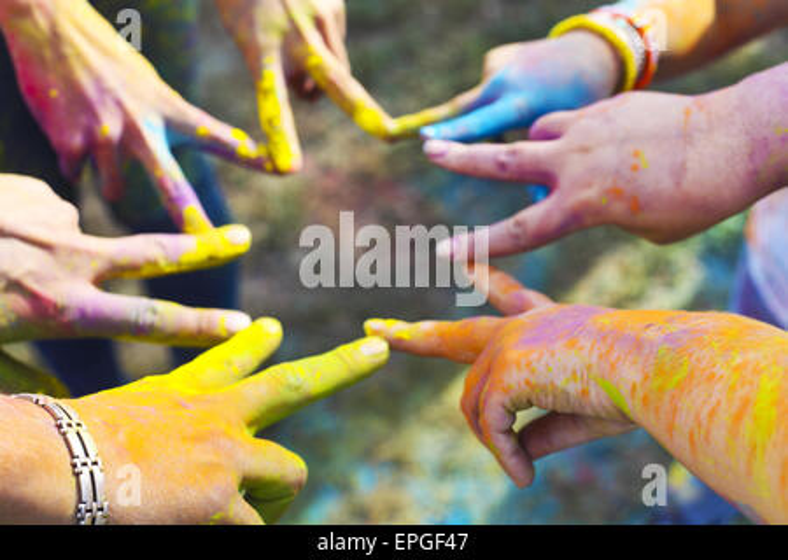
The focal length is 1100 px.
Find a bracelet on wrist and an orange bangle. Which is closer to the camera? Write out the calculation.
Bracelet on wrist: pixel (79, 461), depth ≈ 51.8 cm
Orange bangle: pixel (647, 42), depth ≈ 73.3 cm
Compare the depths: 51.8 < 73.3
Closer: bracelet on wrist
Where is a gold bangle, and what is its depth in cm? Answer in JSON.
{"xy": [610, 37], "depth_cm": 73.1}
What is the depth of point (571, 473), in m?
0.90
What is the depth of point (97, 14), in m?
0.70
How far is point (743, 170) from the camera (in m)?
0.62
